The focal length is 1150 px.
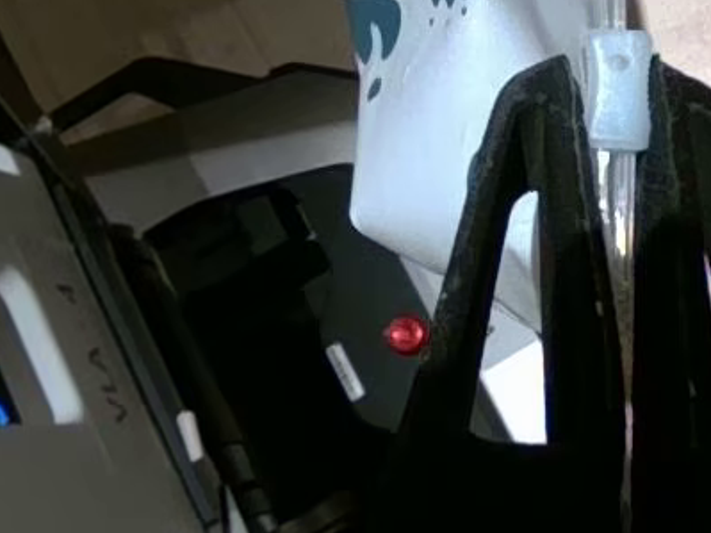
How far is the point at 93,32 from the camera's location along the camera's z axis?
1.238 meters

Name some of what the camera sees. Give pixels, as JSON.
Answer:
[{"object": "small white zip slider", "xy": [619, 90]}]

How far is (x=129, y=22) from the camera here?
1223 mm

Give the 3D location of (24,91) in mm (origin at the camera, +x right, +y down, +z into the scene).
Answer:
(-145, -79, 530)

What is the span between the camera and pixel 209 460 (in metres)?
0.496

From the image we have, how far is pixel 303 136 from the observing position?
0.863 m

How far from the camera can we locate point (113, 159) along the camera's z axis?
91.6cm

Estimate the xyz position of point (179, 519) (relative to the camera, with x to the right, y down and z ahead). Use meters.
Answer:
(-0.064, 0.093, 0.456)

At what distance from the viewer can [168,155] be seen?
89.9 cm

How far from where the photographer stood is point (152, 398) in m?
0.484

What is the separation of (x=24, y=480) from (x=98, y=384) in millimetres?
85

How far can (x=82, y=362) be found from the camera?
451mm
